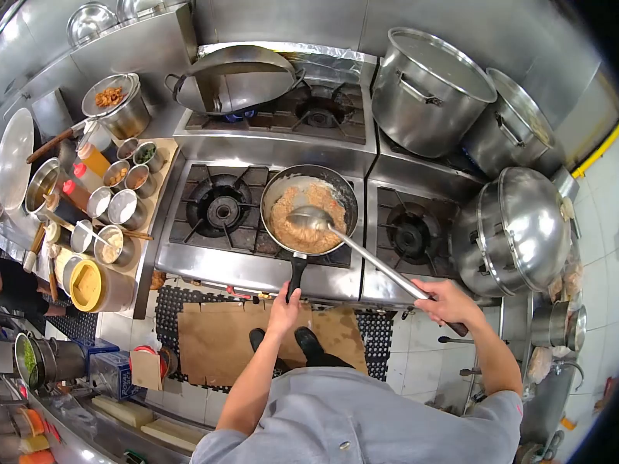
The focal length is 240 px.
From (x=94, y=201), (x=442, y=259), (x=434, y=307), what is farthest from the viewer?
(x=442, y=259)

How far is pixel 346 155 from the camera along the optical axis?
853 mm

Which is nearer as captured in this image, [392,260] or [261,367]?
[261,367]

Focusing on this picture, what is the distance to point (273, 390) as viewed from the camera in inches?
17.90

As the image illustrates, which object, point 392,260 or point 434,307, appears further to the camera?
point 392,260

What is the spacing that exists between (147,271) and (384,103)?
0.91 m

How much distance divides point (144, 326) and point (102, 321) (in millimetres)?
397

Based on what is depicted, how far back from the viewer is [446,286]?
37.1 centimetres

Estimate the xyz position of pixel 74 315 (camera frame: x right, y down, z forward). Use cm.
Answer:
(-173.1, 63.9, 104.4)

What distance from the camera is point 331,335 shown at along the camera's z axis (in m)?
1.30

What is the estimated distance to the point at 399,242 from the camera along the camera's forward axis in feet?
2.61

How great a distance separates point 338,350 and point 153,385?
1.06 metres

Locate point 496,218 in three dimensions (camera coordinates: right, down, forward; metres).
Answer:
(0.583, -0.042, 0.572)

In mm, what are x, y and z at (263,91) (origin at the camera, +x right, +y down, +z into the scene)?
(-198, -667, 974)

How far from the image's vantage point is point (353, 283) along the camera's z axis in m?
0.73

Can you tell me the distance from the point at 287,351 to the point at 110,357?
1029 mm

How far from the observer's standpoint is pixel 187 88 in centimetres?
72.7

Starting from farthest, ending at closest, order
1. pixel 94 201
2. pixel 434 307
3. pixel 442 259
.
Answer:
pixel 442 259, pixel 94 201, pixel 434 307

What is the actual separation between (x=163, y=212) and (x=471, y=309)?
921 millimetres

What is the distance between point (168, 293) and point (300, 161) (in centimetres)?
111.1

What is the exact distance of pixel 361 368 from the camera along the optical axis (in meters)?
1.25

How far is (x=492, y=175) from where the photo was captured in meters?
0.76
